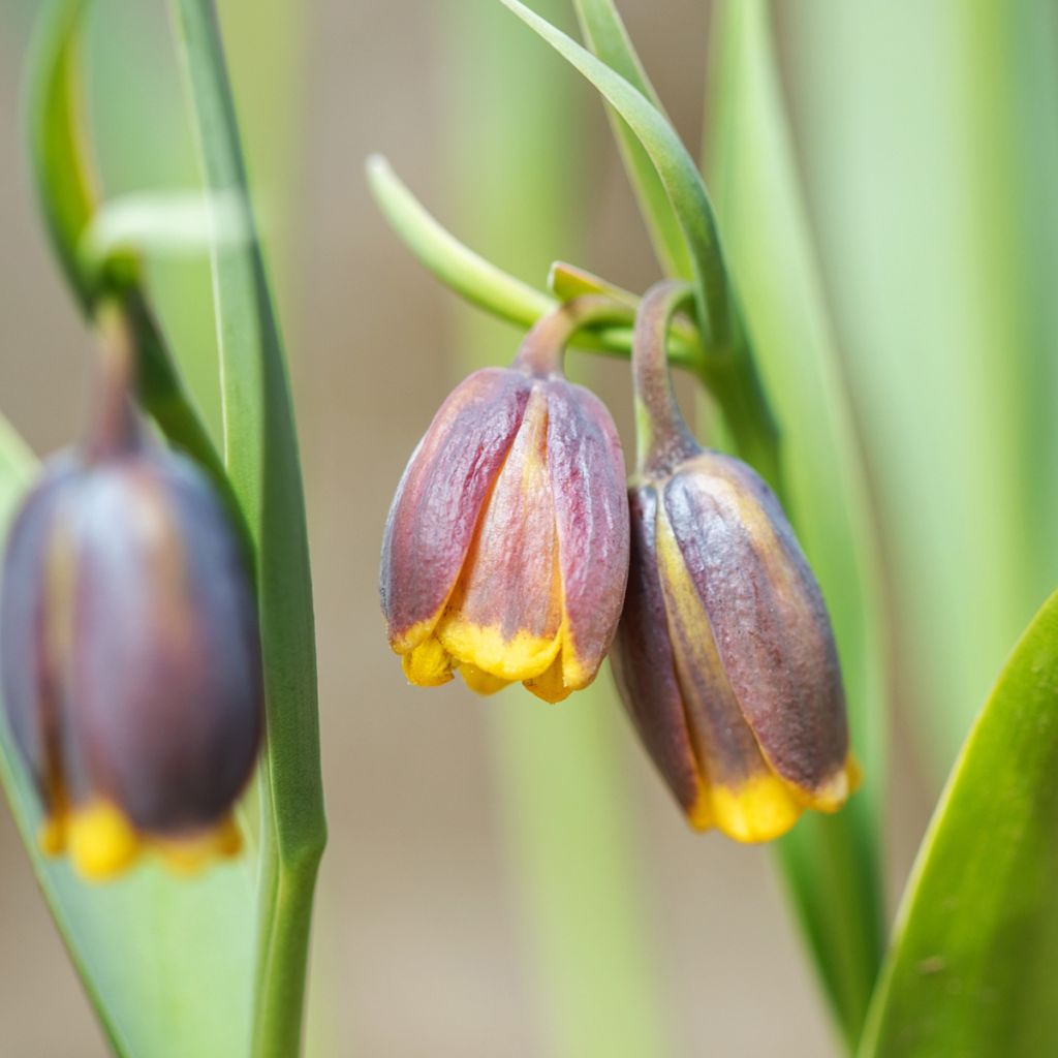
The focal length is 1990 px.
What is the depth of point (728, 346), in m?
0.151
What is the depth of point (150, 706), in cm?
11.0
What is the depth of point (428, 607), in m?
0.134
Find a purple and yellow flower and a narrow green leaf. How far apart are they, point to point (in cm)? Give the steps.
Purple and yellow flower: at (722, 628), depth: about 14.0 cm
Narrow green leaf: at (493, 278), depth: about 15.4 cm
Offset across the image: about 3.1 cm
Depth offset = 15.4 - 14.0 = 1.4 cm
Distance = sqrt(offset across the image^2 + depth offset^2) = sqrt(3.1^2 + 1.4^2) = 3.4 cm
